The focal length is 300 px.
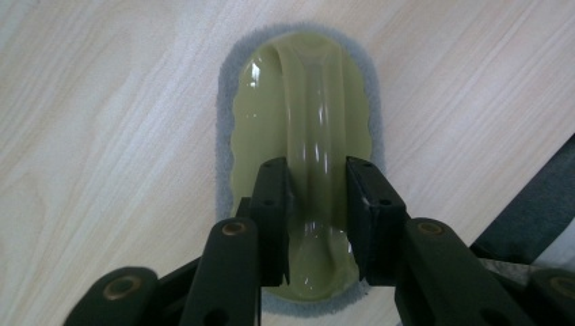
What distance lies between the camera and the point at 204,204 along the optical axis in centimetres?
17.9

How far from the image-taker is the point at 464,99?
182 mm

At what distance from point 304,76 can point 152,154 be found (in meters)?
0.103

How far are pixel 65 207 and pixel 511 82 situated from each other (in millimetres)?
279

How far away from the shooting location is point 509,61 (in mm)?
179

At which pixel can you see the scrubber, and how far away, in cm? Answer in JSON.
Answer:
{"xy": [303, 136], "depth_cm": 10.8}

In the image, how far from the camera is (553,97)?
0.188 metres

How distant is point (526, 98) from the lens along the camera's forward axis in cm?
18.6

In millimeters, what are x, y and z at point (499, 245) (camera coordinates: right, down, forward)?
(203, 79, 280)

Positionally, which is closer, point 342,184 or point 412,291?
point 412,291

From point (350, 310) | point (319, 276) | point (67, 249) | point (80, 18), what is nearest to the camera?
point (319, 276)

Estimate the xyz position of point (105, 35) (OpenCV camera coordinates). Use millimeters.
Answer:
(-94, -65, 150)

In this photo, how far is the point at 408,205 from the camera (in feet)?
0.638

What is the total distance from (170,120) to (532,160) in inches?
9.22

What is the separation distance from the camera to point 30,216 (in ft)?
0.551

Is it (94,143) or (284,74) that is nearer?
(284,74)

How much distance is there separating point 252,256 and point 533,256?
0.345 metres

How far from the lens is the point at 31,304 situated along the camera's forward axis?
7.12 inches
